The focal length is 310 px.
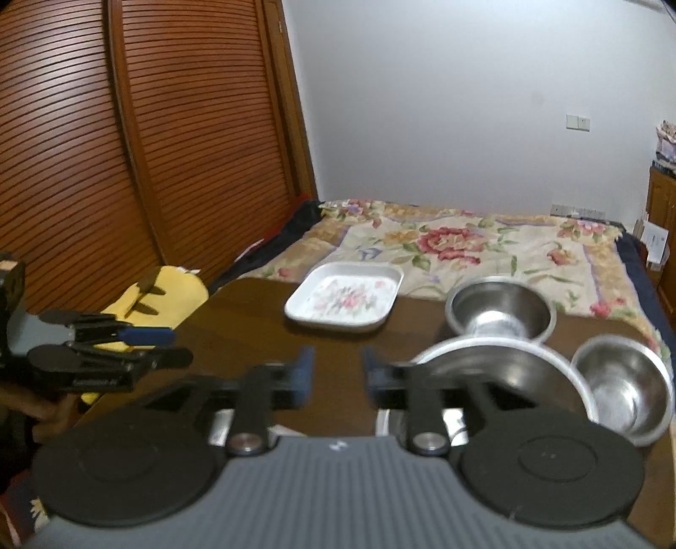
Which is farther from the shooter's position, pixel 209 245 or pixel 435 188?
pixel 435 188

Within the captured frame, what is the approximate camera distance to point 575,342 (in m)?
0.295

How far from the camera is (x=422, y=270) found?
100.1 cm

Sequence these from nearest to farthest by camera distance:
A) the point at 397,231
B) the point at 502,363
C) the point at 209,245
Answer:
the point at 502,363 → the point at 209,245 → the point at 397,231

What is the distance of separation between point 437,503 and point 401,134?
2216 millimetres

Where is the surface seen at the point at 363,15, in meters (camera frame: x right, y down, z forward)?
(0.173, -1.805, 1.562)

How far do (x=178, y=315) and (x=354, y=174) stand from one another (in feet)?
6.065

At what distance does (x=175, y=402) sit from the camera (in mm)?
76

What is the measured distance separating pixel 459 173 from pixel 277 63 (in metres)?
1.359

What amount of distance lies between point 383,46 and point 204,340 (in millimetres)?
2114

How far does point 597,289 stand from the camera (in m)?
0.743

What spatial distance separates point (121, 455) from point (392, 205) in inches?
61.04

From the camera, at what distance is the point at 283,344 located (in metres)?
0.396

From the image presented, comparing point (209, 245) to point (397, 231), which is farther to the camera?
point (397, 231)

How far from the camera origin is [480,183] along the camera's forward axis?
188.0cm

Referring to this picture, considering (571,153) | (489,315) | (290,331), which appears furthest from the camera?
(571,153)

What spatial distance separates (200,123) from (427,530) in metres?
1.170

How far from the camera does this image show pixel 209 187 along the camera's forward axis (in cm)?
101.7

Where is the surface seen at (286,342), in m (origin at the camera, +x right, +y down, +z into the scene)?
(-0.067, 0.081, 0.399)

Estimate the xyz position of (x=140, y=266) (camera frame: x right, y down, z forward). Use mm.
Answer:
(-616, -42, 833)

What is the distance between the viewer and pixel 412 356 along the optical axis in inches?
13.41

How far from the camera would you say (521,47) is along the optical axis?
49.73 inches

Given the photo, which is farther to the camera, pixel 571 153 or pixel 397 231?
pixel 571 153
